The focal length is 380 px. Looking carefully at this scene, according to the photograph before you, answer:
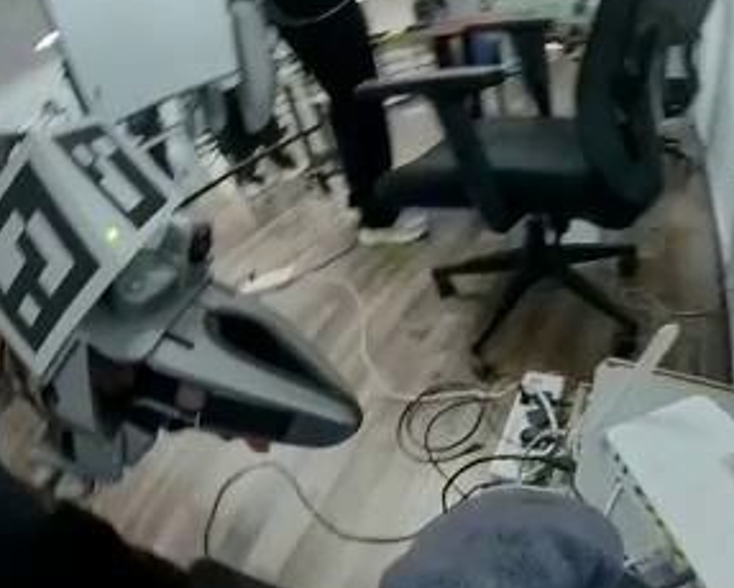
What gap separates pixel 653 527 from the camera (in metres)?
0.192

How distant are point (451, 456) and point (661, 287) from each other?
82.0 cm

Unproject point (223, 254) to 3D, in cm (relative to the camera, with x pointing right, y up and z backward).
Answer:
(-74.7, 21.9, -219.5)

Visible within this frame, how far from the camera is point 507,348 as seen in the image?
94.3 centimetres

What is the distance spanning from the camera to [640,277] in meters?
1.010

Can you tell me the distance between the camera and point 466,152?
2.160ft

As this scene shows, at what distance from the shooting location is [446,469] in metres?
0.732

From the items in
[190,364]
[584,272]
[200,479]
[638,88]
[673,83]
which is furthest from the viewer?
[673,83]

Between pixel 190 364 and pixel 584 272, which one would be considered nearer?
pixel 190 364

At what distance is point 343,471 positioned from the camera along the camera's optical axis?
2.707ft

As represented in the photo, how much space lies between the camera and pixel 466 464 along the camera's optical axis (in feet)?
2.364

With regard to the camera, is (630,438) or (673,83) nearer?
(630,438)

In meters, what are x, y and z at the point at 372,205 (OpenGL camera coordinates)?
(0.012, 0.349, -1.637)

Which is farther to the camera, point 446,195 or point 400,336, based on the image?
point 400,336

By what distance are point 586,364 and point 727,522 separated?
712mm

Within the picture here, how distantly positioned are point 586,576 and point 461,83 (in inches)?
25.61

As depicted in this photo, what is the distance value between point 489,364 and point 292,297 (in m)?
0.878

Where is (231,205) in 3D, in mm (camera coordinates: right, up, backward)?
(-962, 630, -2977)

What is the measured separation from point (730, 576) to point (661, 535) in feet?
0.199

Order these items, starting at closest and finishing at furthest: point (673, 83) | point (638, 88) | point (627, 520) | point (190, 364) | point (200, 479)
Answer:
point (190, 364)
point (627, 520)
point (638, 88)
point (200, 479)
point (673, 83)

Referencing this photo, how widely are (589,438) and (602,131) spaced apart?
0.530m

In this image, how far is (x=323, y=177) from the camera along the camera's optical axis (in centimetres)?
260.5

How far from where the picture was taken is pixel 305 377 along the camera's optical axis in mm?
220
